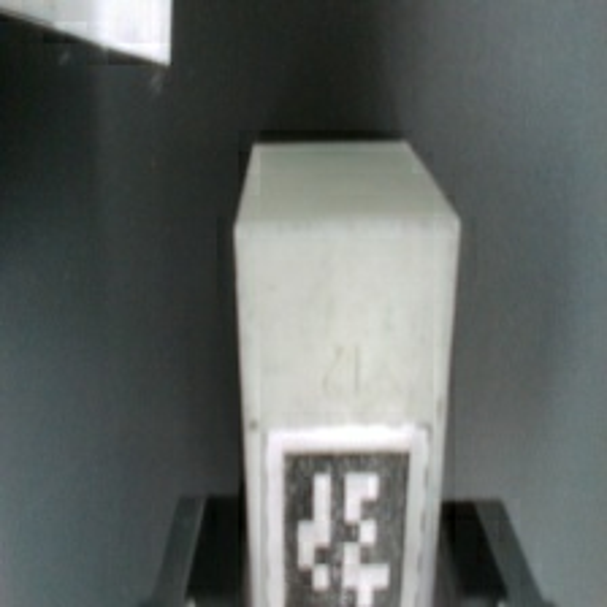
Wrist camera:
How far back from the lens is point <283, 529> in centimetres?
Roughly 6.2 cm.
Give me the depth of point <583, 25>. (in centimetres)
Depth: 8.5 cm.
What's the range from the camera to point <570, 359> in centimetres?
10.0 cm from the camera.
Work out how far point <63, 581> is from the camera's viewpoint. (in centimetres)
That's 10.6 cm.
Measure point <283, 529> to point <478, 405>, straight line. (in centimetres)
Straight line: 5.9 cm.
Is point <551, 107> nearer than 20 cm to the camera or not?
Yep
